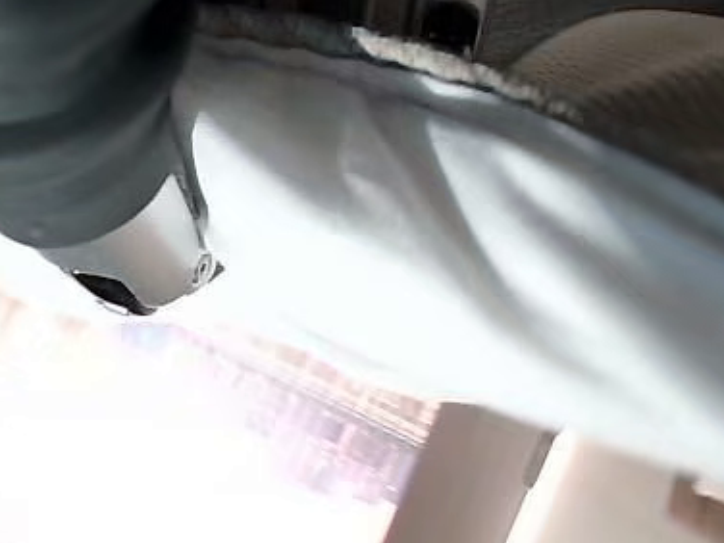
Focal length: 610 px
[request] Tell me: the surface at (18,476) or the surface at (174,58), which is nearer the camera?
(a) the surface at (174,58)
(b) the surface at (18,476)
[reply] a
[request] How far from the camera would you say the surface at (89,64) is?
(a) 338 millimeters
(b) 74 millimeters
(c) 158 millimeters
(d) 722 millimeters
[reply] b
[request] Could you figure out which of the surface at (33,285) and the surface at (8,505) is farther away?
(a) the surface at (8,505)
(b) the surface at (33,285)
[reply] a
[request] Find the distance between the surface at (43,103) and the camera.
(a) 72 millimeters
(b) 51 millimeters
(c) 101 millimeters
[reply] a
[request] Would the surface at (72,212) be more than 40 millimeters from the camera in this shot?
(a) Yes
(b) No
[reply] a
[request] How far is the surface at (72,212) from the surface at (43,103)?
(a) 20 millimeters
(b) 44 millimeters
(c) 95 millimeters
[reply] a
